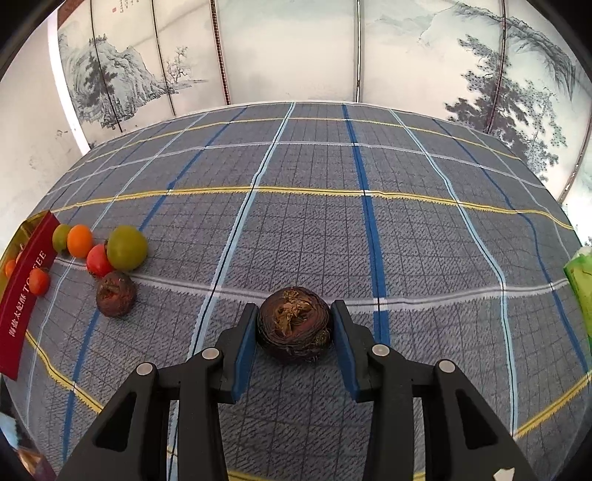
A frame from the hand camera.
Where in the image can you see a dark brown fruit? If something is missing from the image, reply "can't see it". 293,327
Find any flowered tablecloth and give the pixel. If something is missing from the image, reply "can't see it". can't see it
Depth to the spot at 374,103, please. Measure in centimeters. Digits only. 64.1
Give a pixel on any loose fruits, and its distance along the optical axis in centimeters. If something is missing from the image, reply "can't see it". 127,246, 13.6 cm
